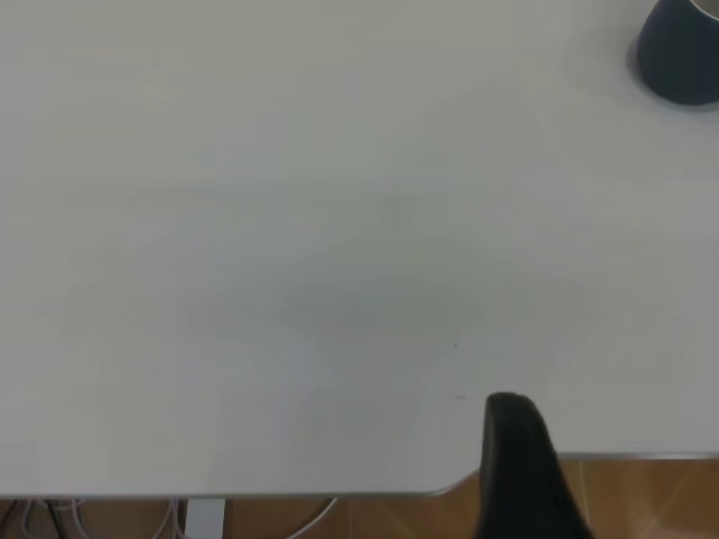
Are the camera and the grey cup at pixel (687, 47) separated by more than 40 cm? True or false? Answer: True.
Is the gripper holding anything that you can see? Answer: Nothing visible
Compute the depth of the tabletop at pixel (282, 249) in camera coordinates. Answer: Approximately 51.8 cm.
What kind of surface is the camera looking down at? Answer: It is looking down at a plain, pale white or grey tabletop.
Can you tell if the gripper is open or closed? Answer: Not clear; only one dark finger-like part shows
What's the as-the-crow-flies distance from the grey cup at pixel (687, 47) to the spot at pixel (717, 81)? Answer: Approximately 4.2 cm.
